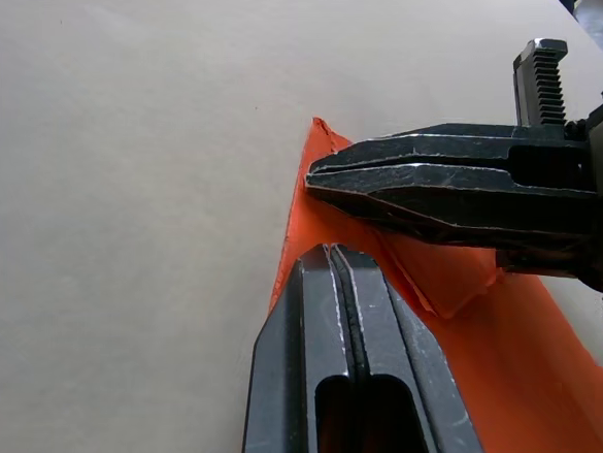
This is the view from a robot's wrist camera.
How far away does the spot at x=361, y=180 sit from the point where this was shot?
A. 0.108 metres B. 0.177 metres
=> A.
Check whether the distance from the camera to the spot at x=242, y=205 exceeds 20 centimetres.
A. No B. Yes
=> A.
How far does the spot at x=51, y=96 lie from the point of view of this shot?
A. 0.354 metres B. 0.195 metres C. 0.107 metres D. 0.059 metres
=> C.
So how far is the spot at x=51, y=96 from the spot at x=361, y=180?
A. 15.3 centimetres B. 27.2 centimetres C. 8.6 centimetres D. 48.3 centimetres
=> C.
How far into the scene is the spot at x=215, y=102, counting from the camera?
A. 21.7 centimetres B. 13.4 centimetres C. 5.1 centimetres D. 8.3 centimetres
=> B.
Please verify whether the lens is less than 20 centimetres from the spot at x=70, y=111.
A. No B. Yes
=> B.
